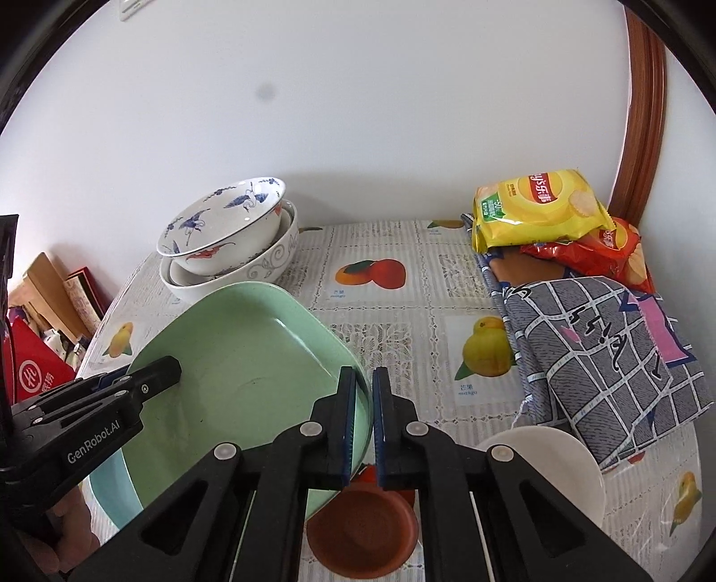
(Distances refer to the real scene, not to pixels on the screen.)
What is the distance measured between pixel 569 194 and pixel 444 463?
331mm

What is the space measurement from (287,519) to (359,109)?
40.5cm

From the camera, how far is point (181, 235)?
0.315 m

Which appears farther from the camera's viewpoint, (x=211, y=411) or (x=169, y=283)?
(x=169, y=283)

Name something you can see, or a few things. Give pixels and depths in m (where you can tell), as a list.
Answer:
- red bag (600,251)
- white bowl (551,461): 0.129 m
- checked cloth (604,354)
- small brown bowl (363,533): 0.138 m
- yellow chip bag (537,206): 0.265 m

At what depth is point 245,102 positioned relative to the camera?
285 mm

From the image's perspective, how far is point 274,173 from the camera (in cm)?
36.8

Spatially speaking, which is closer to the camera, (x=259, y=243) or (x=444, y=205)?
(x=259, y=243)

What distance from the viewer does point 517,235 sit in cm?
28.1

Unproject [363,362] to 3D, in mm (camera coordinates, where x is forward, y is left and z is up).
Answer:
(251, 0, -52)

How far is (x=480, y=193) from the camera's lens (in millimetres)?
328

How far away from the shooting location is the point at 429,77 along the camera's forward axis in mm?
266

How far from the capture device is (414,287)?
31.2cm

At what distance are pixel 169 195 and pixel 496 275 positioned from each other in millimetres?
537

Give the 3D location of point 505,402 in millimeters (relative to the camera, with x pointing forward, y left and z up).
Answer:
(208, -124, -85)

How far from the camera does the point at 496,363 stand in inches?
9.25

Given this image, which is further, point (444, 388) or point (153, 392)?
point (444, 388)

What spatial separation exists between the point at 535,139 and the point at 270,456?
48.3 cm
